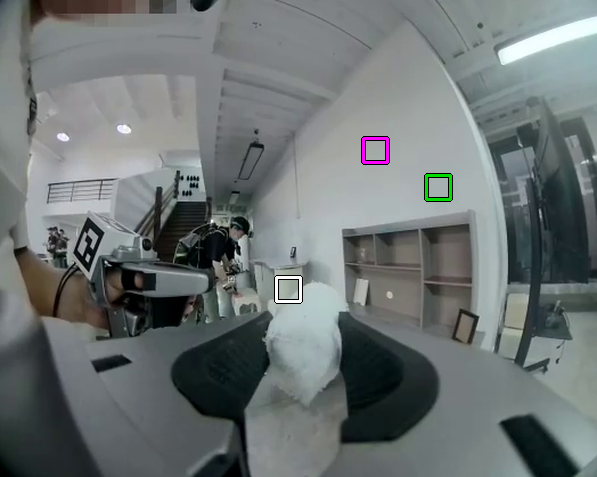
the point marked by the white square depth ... 1716 mm.
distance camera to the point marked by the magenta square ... 1136 mm.
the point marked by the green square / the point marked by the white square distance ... 1522 mm.
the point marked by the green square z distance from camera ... 765 mm.
